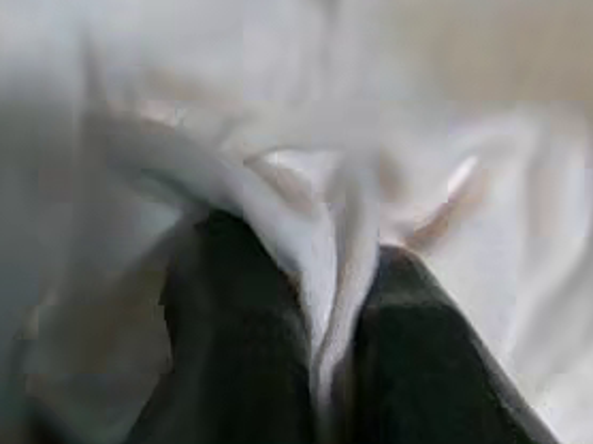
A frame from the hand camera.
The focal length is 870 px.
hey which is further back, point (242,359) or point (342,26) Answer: Point (342,26).
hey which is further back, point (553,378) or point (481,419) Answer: Point (553,378).
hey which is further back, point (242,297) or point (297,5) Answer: Point (297,5).
